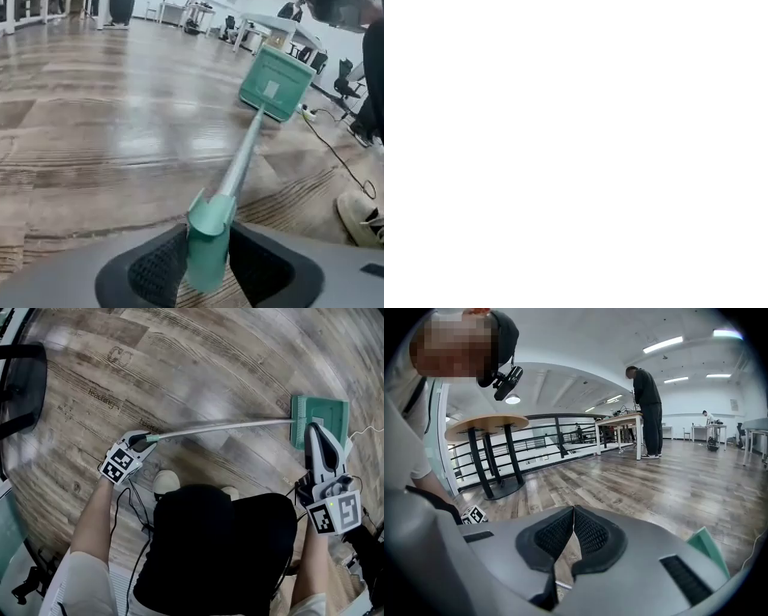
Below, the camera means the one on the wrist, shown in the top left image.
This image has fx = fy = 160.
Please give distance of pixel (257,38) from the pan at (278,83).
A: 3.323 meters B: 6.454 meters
B
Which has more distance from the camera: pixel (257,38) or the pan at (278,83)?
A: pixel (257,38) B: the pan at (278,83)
A
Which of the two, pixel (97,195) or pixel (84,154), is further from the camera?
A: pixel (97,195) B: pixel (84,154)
B
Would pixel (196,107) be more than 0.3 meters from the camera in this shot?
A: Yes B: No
A
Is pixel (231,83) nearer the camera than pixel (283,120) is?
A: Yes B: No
B
